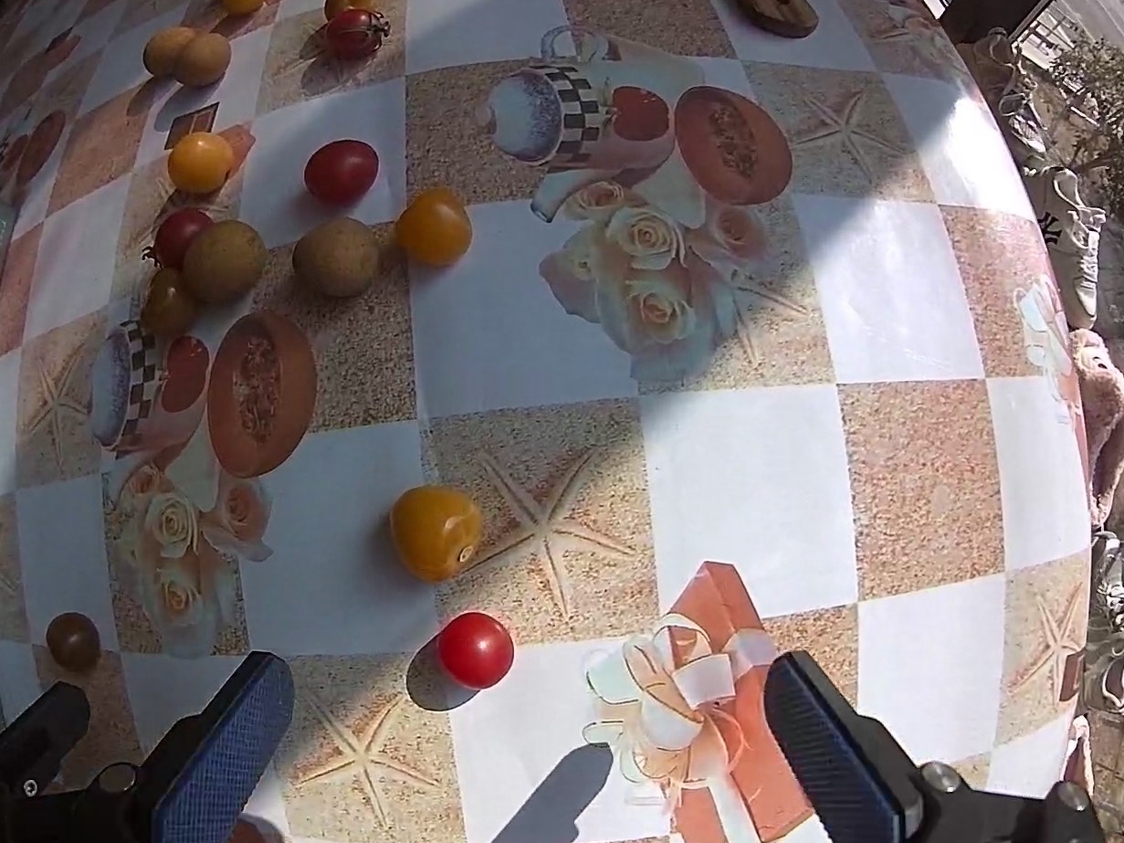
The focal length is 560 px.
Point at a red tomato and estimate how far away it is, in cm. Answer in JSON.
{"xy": [477, 650], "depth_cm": 13.8}
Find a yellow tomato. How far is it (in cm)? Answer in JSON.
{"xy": [431, 522], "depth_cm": 13.7}
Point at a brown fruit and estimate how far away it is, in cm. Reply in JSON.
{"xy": [223, 263], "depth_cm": 14.0}
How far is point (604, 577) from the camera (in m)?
0.15
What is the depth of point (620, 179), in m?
0.15
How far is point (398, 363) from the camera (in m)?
0.16
